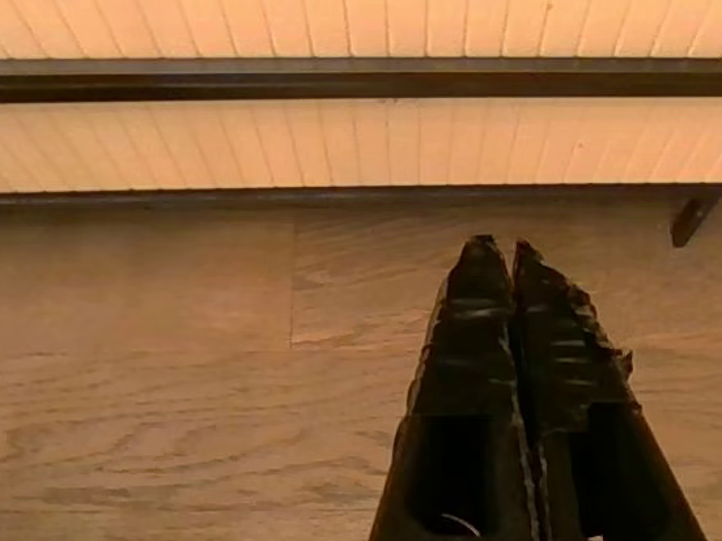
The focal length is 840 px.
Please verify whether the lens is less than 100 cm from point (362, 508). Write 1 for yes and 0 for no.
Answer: 1
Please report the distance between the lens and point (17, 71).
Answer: Point (17, 71) lies at roughly 50 cm from the camera.
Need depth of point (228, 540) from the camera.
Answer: Point (228, 540) sits 66 cm from the camera.
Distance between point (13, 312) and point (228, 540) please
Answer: Going straight from point (13, 312) to point (228, 540) covers 27 cm.
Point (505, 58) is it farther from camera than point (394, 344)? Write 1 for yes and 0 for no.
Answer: 0
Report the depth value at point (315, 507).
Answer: The range from the camera to point (315, 507) is 66 cm.
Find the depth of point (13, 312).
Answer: Point (13, 312) sits 74 cm from the camera.
